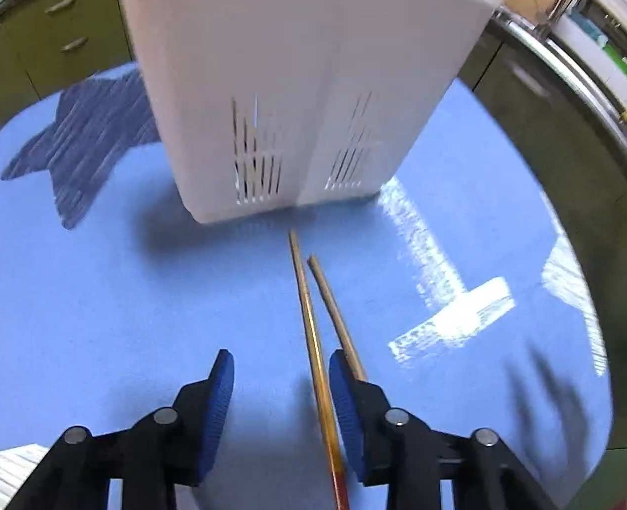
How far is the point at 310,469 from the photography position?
13.5cm

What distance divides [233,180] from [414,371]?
15.0cm

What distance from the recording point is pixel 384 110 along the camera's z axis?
13.2 cm

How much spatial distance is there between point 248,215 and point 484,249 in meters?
0.181

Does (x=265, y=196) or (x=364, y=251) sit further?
(x=364, y=251)

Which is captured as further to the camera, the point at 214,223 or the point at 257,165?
the point at 214,223

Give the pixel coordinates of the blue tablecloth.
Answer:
(95, 316)

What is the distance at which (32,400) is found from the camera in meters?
0.113

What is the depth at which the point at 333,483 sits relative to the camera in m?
0.134

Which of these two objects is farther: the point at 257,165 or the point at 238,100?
the point at 257,165

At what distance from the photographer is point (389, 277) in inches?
7.54

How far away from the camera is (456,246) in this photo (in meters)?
0.214

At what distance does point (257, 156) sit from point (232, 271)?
70 millimetres

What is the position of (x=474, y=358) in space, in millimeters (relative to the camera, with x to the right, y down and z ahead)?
(112, 67, 180)

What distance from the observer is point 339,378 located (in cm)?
10.6

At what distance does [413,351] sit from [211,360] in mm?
119

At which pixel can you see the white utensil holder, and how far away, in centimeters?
(285, 107), 11.5 centimeters

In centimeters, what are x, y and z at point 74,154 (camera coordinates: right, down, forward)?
(-19.5, -9.1, 19.0)

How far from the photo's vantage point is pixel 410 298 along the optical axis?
0.618 ft
